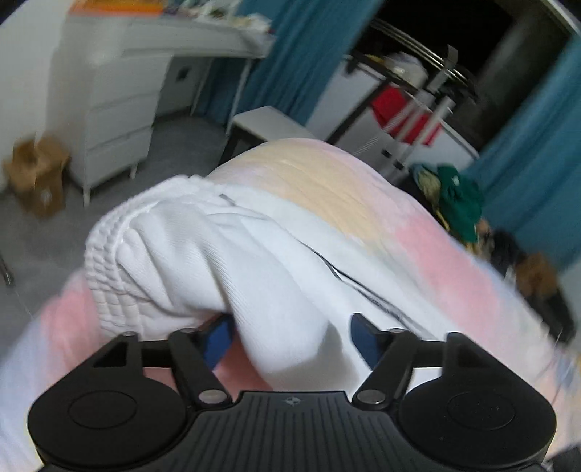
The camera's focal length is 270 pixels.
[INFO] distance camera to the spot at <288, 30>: 139 cm
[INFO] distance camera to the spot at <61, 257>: 76 cm
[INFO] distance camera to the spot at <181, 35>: 76 cm
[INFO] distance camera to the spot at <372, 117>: 150 cm
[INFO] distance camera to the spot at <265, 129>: 117 cm
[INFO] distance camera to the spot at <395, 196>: 60 cm
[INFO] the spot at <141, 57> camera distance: 68 cm
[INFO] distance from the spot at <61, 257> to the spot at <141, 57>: 81 cm
